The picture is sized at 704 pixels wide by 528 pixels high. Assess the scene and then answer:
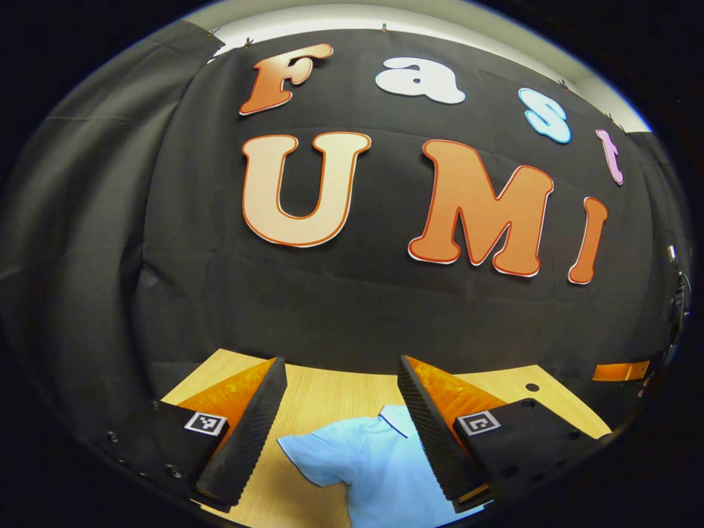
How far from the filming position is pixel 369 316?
1.826 feet

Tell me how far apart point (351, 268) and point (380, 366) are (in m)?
0.32

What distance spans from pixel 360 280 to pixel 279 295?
212mm

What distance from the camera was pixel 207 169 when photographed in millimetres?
520

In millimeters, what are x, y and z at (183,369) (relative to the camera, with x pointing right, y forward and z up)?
(-532, 531, -377)

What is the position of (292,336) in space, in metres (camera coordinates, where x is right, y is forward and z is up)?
(-0.159, 0.584, -0.219)

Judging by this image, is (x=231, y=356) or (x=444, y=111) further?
(x=231, y=356)

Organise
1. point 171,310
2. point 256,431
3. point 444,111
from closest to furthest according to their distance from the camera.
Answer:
point 256,431
point 444,111
point 171,310

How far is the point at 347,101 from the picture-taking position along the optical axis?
0.46 m

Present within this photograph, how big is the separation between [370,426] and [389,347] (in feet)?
0.80

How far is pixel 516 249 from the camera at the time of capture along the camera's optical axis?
466 millimetres

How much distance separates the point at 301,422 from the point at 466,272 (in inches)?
20.34

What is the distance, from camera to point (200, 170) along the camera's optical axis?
51.0cm

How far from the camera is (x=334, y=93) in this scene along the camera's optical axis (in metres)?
0.46

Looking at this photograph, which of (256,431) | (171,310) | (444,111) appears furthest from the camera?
(171,310)

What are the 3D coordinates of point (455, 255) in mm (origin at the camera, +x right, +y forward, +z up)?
(233, 490, 23)

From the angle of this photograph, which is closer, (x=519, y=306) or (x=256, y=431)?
(x=256, y=431)

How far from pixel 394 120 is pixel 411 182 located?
18.7cm

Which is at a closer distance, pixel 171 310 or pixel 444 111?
pixel 444 111

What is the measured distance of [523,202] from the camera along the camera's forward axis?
441 millimetres

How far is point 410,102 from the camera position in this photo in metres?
0.44

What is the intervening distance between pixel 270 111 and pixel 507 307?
0.87 metres

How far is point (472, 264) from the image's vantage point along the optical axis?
1.602 feet
